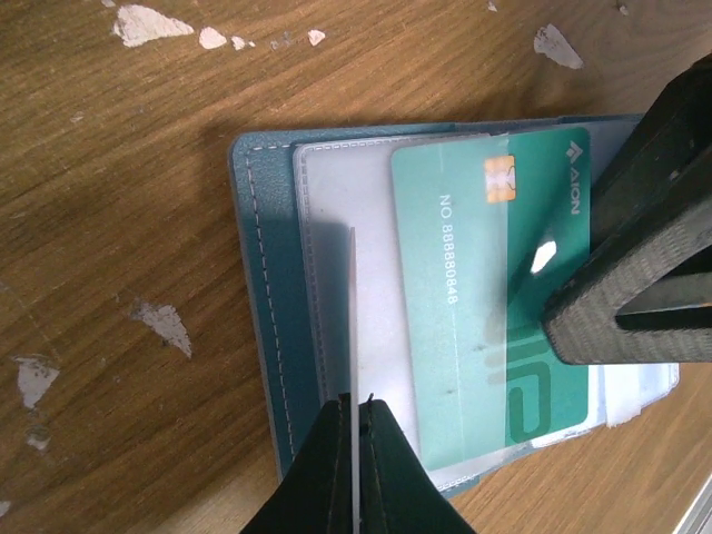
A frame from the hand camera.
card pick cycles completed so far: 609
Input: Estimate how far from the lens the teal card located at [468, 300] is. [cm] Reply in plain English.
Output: Close to 11.1 cm.
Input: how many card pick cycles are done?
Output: 609 cycles
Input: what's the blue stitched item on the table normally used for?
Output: holding cards
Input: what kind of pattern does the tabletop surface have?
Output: wood grain
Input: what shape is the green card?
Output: rectangle with rounded corners
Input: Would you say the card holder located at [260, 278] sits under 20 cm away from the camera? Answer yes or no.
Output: yes
